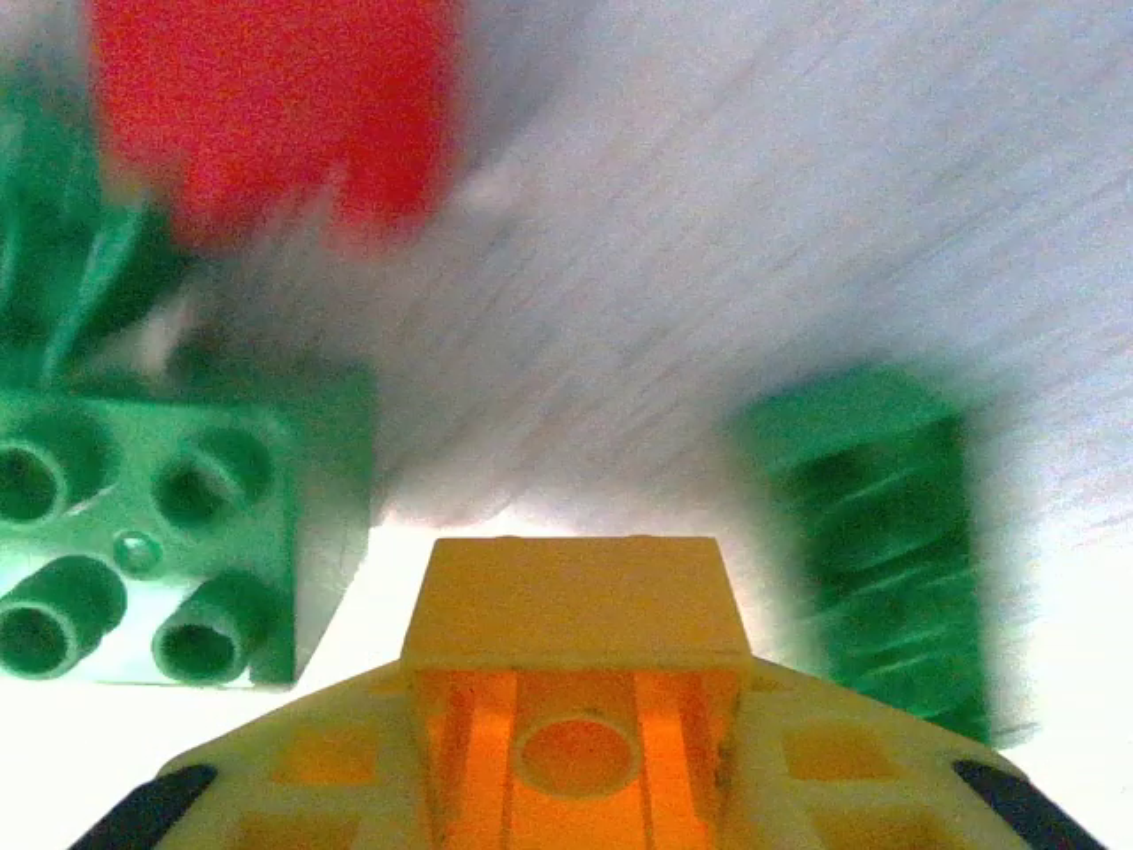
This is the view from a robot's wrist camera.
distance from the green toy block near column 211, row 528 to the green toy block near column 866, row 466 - 81 mm
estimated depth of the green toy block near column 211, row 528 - 76 mm
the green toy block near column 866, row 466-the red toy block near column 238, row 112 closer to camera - The red toy block
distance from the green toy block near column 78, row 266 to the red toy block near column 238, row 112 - 32 mm
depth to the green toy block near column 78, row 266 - 80 mm
